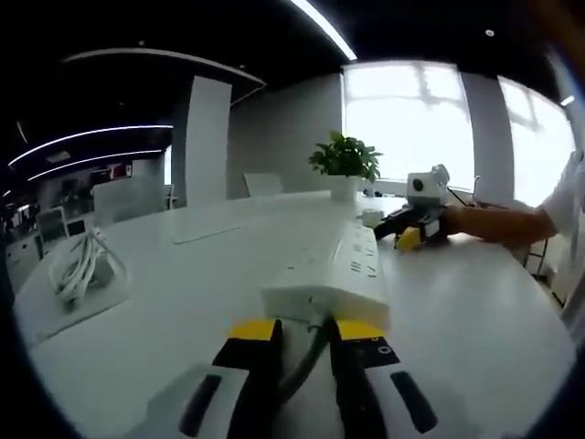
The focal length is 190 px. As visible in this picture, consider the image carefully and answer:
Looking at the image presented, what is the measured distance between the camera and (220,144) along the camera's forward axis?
245.1 cm

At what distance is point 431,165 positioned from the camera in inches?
70.46

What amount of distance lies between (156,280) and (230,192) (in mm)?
3677

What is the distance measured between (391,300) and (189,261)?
8.93 inches

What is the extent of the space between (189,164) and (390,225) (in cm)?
258.8

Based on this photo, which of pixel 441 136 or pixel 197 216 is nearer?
pixel 197 216

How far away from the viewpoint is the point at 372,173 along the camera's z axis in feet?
3.01

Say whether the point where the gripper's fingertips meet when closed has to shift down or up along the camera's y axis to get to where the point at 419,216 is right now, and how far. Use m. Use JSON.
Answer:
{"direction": "up", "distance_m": 0.073}

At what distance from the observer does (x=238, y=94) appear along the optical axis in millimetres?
2785

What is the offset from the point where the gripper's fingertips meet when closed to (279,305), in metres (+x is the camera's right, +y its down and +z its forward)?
(-0.010, -0.004, -0.013)

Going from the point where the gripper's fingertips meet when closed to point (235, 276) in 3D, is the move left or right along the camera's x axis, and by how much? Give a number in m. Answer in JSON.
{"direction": "left", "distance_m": 0.063}

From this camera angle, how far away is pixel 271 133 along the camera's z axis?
2.81 meters

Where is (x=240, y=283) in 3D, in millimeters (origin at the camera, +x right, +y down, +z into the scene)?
(-56, 51, 172)

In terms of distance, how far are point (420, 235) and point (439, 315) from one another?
0.545 ft

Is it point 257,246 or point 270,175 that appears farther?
point 270,175

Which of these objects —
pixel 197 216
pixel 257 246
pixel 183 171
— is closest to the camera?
pixel 257 246

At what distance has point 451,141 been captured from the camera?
1.57m

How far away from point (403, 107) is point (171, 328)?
8.688 feet

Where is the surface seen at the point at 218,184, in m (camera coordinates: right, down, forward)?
(-1.187, -0.654, 2.565)

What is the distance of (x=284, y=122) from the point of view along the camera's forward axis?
8.619ft

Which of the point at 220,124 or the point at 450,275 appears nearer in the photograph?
the point at 450,275

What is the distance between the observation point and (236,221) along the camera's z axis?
0.43 metres

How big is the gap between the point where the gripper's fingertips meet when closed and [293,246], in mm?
154

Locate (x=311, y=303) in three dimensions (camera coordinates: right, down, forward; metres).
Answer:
(0.006, 0.042, 0.107)

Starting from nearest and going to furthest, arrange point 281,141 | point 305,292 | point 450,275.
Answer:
1. point 305,292
2. point 450,275
3. point 281,141

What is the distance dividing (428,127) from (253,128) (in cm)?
271.5

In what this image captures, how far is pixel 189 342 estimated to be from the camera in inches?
3.63
